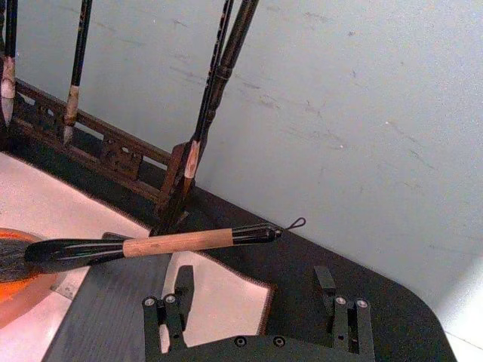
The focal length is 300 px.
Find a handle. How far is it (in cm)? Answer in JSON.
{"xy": [190, 241], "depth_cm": 21.8}
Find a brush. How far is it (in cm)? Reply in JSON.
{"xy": [24, 259], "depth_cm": 22.8}
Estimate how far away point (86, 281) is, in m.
0.22
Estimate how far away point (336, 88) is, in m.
0.39
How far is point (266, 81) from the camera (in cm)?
40.7
